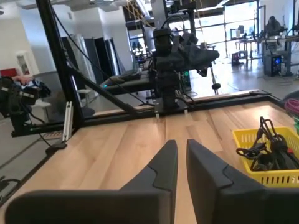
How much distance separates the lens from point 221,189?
6.0 centimetres

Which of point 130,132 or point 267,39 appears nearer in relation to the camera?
point 130,132

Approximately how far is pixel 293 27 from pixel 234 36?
1.139 metres

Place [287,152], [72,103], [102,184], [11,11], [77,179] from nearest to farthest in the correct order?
1. [287,152]
2. [102,184]
3. [77,179]
4. [72,103]
5. [11,11]

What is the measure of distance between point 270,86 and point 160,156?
434.2 centimetres

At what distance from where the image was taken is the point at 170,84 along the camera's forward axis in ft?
2.349

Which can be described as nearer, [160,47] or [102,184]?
[102,184]

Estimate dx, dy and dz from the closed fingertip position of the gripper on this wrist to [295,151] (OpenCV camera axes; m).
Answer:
(0.250, 0.052, 0.242)

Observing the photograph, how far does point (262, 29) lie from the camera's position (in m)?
4.345

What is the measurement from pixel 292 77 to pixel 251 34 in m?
1.299

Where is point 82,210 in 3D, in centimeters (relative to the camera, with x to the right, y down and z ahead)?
(-1.2, 1.7, 3.6)

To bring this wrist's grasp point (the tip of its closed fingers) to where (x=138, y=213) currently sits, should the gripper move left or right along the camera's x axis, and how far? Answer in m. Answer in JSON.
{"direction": "left", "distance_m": 0.020}

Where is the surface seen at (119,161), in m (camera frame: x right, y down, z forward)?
(-0.073, 0.120, 0.502)

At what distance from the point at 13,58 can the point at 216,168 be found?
4.751 m

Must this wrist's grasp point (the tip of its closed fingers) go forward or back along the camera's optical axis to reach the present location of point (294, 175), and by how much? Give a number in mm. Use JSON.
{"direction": "forward", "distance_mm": 162}

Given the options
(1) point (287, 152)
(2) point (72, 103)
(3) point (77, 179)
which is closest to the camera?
(1) point (287, 152)

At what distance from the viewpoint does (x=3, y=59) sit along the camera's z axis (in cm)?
389.5

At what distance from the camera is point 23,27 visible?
3.889m

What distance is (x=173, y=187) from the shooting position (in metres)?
0.063

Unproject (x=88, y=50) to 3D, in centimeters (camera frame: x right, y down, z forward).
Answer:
(-135.5, -138.1, 464.2)

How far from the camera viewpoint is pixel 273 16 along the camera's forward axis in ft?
13.648

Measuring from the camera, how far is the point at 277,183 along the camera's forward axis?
279mm

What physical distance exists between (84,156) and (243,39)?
4882mm

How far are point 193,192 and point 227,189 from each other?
35 mm

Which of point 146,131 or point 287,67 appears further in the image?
point 287,67

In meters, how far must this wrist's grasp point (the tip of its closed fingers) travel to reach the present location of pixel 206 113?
0.626

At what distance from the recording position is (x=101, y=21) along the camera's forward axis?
180.76 inches
